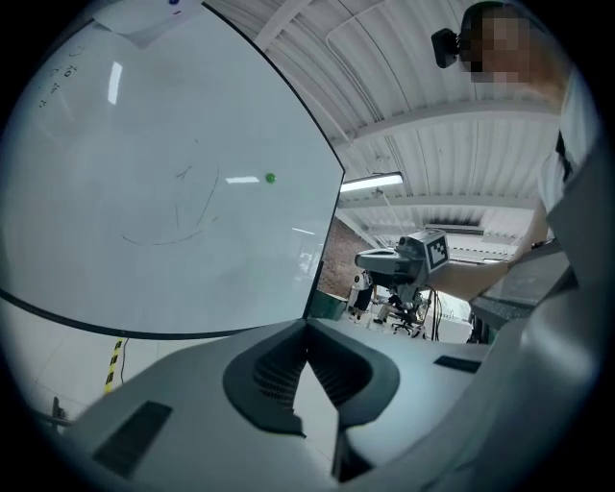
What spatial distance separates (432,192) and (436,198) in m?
0.158

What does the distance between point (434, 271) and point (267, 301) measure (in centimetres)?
52.4

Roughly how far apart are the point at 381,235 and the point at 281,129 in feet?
17.521

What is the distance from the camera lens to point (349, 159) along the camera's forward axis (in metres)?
2.312

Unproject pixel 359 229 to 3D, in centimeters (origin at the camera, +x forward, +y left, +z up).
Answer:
(458.4, -171.2, 51.3)

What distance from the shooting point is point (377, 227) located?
4.665 m

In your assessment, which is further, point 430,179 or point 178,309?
point 430,179

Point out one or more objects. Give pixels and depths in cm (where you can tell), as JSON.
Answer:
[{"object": "board", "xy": [135, 125]}, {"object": "magnet", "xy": [269, 178], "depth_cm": 44.8}]

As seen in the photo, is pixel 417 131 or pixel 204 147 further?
pixel 417 131

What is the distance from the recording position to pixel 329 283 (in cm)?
376.9

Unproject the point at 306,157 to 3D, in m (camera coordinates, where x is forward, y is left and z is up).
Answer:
(0.573, 0.007, 0.381)

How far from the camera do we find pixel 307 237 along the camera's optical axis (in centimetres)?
66.3

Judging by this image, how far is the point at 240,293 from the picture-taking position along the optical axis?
16.69 inches

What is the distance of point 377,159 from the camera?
6.996 ft

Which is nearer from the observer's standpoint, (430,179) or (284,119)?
(284,119)

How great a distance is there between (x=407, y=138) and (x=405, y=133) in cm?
10.4

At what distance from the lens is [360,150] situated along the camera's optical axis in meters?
2.060

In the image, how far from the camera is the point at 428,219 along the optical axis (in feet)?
10.701
